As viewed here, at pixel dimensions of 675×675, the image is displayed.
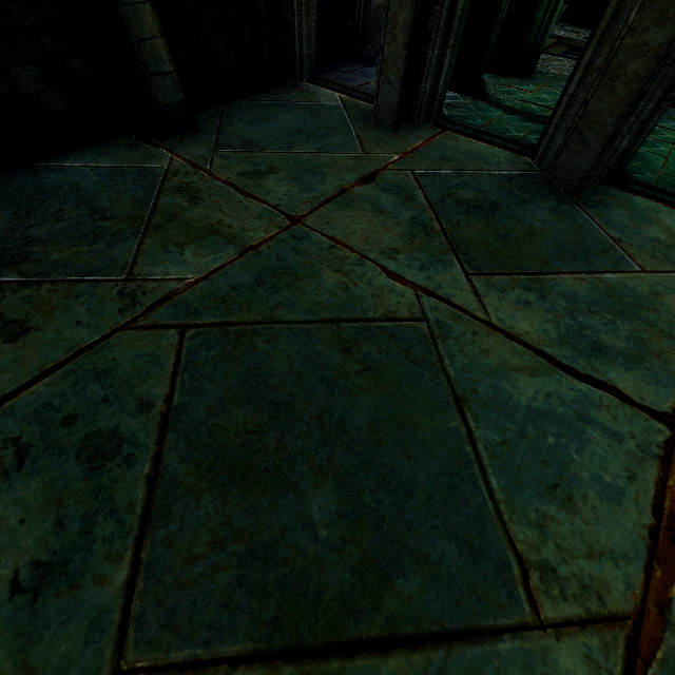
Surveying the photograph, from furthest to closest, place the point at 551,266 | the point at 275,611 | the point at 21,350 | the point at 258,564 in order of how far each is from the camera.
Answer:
the point at 551,266 → the point at 21,350 → the point at 258,564 → the point at 275,611

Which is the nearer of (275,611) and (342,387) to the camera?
(275,611)

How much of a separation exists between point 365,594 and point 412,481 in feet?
2.43

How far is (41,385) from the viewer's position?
2.73 m

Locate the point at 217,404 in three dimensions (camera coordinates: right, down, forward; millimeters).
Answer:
(-958, 536, 2701)

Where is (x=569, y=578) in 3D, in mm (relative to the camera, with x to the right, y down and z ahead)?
(1440, 1499, 2100)

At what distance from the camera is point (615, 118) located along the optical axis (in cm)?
427

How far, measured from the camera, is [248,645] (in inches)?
72.5

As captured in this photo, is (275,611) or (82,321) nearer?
(275,611)

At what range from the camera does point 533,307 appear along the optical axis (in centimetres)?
354

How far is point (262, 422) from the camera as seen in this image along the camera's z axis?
2627mm

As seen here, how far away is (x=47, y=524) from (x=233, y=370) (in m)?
1.51

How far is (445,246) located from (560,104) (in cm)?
334

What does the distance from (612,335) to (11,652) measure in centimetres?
501

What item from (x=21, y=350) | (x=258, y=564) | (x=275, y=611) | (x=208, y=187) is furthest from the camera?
(x=208, y=187)

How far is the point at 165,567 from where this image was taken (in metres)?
2.04

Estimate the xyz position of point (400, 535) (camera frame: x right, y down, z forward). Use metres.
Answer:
(0.41, 1.29, 2.20)

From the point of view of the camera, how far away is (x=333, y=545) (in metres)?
2.15

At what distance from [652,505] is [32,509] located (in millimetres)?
4220

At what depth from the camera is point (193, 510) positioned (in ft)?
7.31

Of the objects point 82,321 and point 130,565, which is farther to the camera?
point 82,321

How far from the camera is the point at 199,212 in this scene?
430cm

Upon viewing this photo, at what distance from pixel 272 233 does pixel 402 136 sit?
358 cm
